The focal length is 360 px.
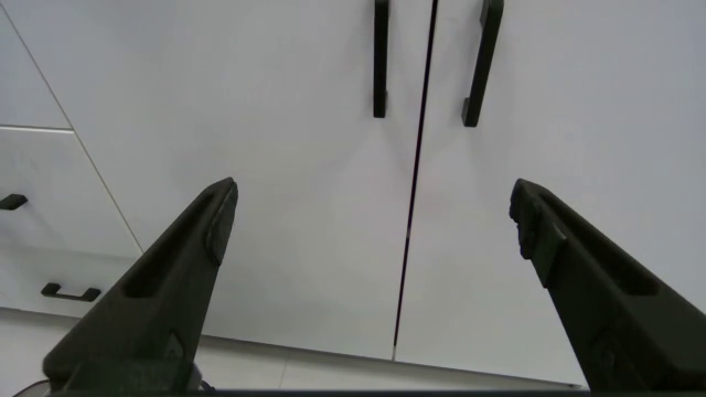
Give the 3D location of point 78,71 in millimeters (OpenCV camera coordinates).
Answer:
(-274, -128, 362)

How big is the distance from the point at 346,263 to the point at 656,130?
34.6cm

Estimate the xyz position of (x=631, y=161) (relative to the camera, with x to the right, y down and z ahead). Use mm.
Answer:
(258, -33, 328)

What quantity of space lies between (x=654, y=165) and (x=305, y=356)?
0.568 metres

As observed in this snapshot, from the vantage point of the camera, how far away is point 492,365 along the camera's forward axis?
0.563 meters

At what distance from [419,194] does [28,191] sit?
21.19 inches

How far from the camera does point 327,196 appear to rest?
1.374 ft

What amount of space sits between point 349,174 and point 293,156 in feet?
0.208

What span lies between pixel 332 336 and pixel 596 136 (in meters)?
0.463

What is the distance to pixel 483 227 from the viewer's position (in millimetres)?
396

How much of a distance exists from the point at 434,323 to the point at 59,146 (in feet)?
1.767

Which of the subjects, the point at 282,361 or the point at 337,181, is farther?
the point at 282,361

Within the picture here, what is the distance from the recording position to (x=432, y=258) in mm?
437

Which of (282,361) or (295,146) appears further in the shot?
(282,361)

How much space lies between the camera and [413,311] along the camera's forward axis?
0.506 metres

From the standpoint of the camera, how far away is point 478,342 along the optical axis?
1.735 ft

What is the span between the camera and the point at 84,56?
351mm

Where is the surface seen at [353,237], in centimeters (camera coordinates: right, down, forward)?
(0.4, 4.9, 44.4)

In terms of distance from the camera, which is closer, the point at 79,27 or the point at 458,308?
the point at 79,27

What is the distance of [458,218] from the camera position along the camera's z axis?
395 millimetres

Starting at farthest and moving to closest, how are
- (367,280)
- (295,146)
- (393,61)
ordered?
(367,280) → (295,146) → (393,61)

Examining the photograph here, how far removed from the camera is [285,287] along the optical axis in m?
0.537

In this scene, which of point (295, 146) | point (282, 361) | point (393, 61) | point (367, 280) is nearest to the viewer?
point (393, 61)
